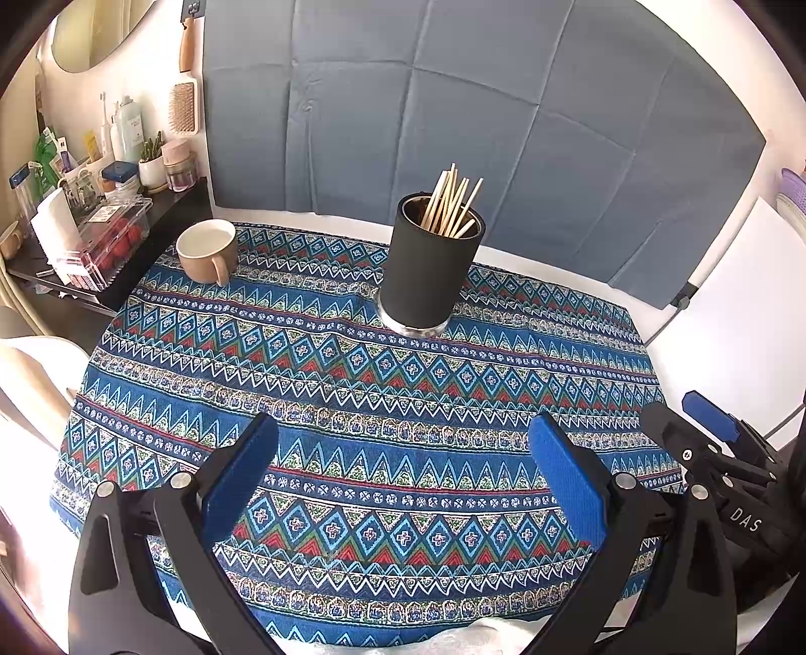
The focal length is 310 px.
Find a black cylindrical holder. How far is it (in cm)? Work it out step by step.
Location: (426, 267)
Edge pixels: (388, 254), (464, 281)
Apparent size = √((464 - 388)² + (281 - 254)²) = 81 px
Actual size ≈ 9.9 cm
Distance from the camera = focal length · actual size / apparent size = 310 · 9.9 / 81 = 37.9 cm
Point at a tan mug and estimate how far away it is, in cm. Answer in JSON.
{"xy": [208, 244], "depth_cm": 41.9}
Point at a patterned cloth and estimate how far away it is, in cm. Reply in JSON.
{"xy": [404, 515], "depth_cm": 28.1}
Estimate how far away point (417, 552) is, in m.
0.257
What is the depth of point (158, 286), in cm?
39.1
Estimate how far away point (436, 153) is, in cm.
46.0
